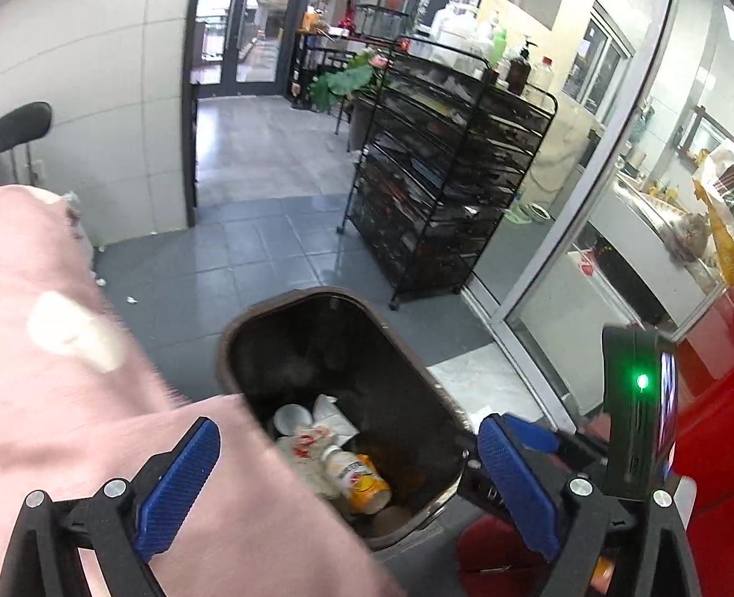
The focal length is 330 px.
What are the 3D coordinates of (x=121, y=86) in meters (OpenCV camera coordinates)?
(-0.784, -0.727, 0.695)

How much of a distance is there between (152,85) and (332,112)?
298.0cm

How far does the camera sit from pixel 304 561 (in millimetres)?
118

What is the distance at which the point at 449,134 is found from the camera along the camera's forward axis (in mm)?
822

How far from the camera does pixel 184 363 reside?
2.775 feet

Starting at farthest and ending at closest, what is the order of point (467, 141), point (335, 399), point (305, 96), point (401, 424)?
point (305, 96) → point (467, 141) → point (335, 399) → point (401, 424)

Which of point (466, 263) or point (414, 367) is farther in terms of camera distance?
point (466, 263)

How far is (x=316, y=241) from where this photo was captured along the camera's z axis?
136.9 centimetres

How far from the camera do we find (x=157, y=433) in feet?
0.343

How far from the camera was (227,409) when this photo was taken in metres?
0.153

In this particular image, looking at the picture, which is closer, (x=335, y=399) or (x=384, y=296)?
(x=335, y=399)

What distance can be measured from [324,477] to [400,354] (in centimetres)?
25.3

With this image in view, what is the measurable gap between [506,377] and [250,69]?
4.218 metres

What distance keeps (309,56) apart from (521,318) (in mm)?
3792

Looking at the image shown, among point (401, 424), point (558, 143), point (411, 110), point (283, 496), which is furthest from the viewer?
point (558, 143)

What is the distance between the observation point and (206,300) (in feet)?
3.365

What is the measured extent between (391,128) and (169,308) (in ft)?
3.159

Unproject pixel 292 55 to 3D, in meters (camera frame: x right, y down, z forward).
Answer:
(-0.860, -3.053, 3.245)

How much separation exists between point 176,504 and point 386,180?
3.827ft

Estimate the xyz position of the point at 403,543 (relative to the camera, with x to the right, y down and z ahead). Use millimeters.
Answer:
(100, 596, 654)

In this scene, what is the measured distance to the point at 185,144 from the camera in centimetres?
99.0

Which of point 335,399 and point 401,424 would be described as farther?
point 335,399

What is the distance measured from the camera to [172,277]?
3.448 ft
